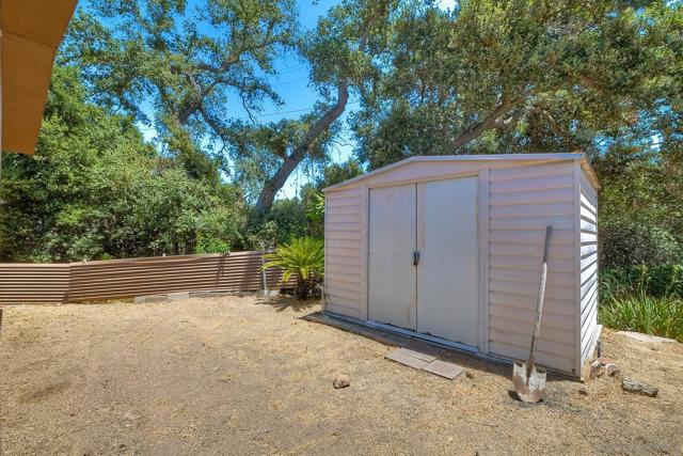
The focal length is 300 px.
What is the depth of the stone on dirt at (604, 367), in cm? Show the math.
Edge pixels: (590, 369), (620, 369)
Real span ~ 28.6 cm
Span in the image = 620 - 590 = 30 px
Distance from the camera = focal length * real span / span in the image = 300 * 28.6 / 30 = 286.0 cm
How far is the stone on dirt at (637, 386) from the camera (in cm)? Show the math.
Edge pixels: (620, 382), (658, 393)
Real span ~ 32.9 cm
Span in the image = sqrt((658 - 620)**2 + (393 - 382)**2) = 40 px
Distance from the camera = focal length * real span / span in the image = 300 * 32.9 / 40 = 246.8 cm
